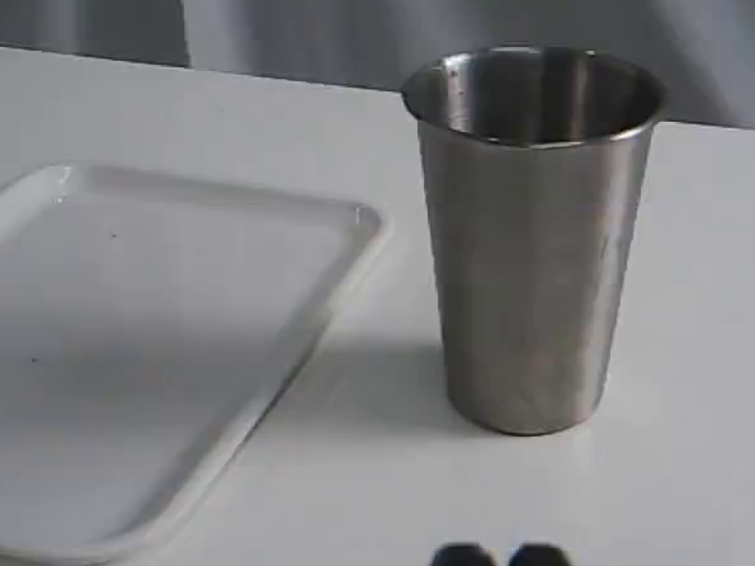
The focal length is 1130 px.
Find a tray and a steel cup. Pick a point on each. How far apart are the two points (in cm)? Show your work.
Tray: pixel (19, 353), depth ≈ 45.7 cm
Steel cup: pixel (528, 234), depth ≈ 37.0 cm
Gap across the image ≈ 20.4 cm
Depth gap = 45.7 - 37.0 = 8.7 cm
Distance = √(gap across the image² + depth gap²) = √(20.4² + 8.7²) = 22.2 cm
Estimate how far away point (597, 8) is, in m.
1.13
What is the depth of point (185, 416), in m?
0.43
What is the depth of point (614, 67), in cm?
41.0
